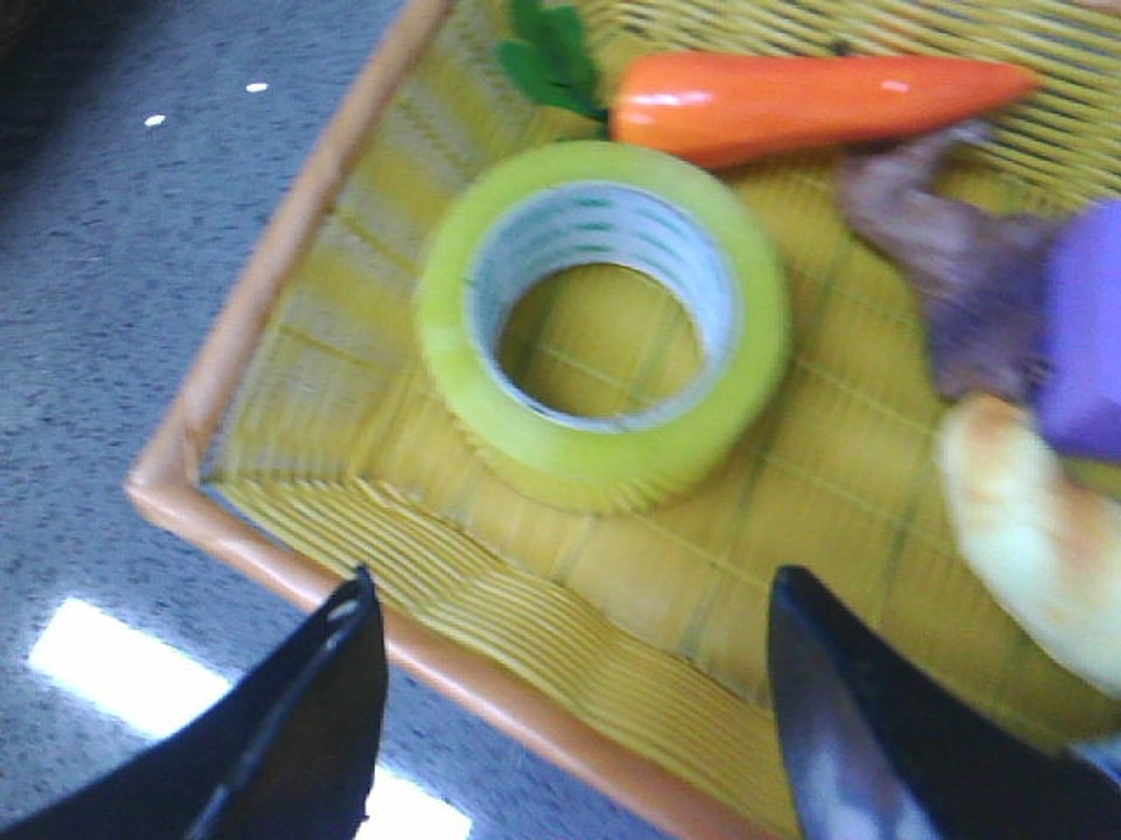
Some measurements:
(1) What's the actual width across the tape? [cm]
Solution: 10.9
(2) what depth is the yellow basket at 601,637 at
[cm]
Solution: 25.7
